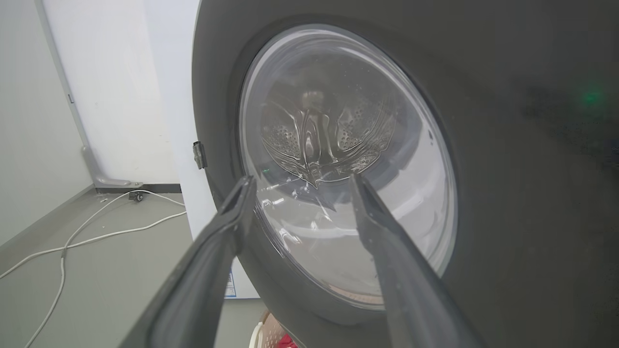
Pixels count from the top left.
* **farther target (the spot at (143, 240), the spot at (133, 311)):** spot at (143, 240)
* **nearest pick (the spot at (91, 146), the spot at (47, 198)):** spot at (47, 198)
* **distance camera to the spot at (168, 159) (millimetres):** 1061
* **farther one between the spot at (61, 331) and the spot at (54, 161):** spot at (54, 161)
